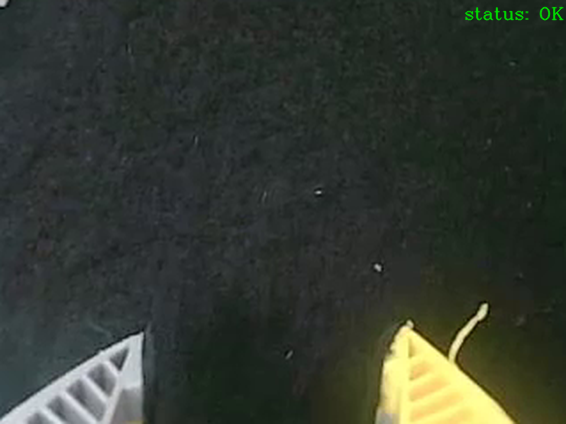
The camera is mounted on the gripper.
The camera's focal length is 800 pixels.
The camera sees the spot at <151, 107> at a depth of 16.1 cm.
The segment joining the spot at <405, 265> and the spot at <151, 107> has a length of 5.9 cm.
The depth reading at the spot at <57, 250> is 15.1 cm.
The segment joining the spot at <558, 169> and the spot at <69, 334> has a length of 10.3 cm.
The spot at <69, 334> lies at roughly 14.7 cm from the camera.
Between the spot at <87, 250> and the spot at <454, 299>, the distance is 7.2 cm.
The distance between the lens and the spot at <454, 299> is 15.9 cm.
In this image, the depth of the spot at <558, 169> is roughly 17.0 cm.
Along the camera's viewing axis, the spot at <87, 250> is 15.1 cm out.
